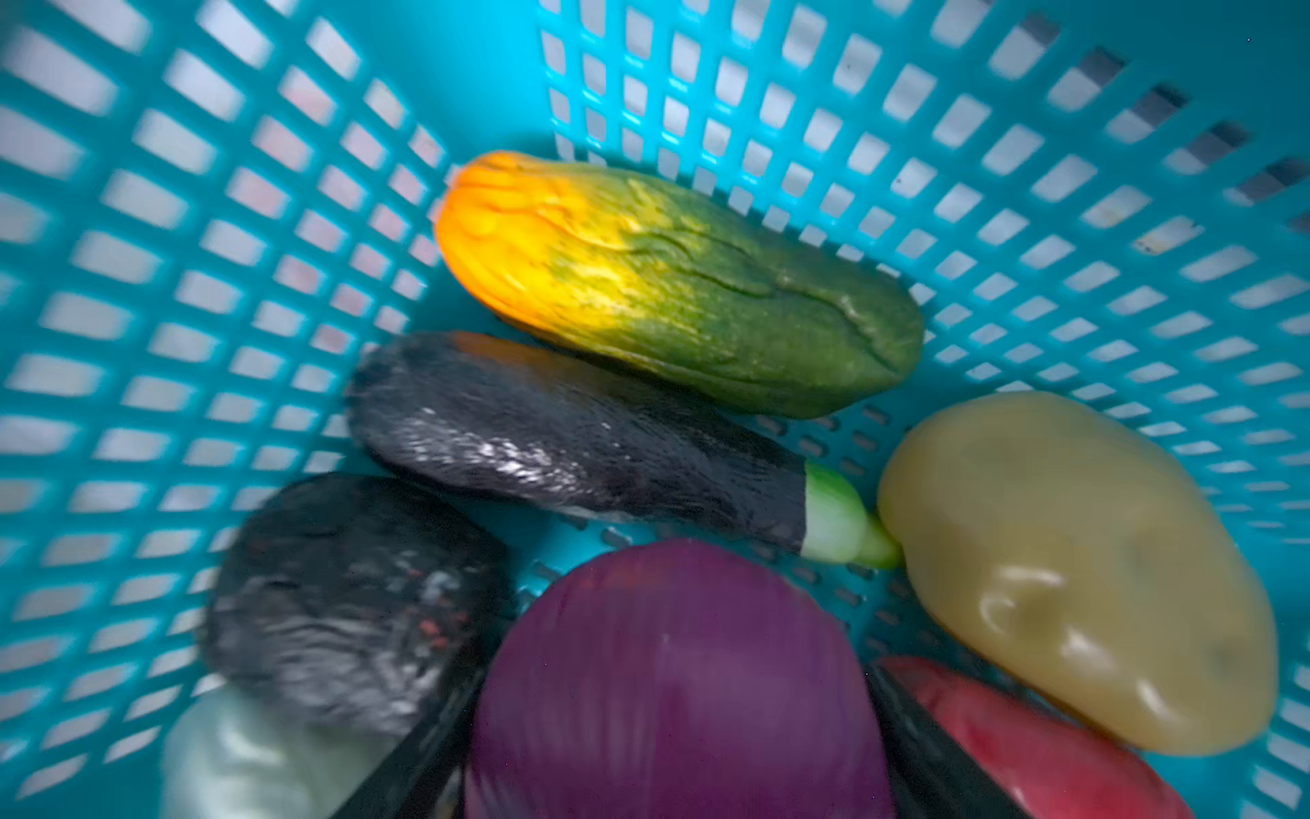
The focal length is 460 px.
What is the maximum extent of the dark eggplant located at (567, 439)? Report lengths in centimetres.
13.4 cm
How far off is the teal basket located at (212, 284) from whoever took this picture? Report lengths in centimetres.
9.0 cm
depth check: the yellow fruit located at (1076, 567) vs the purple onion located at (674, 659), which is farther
The yellow fruit
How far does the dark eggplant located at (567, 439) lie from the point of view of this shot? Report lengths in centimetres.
10.9 cm
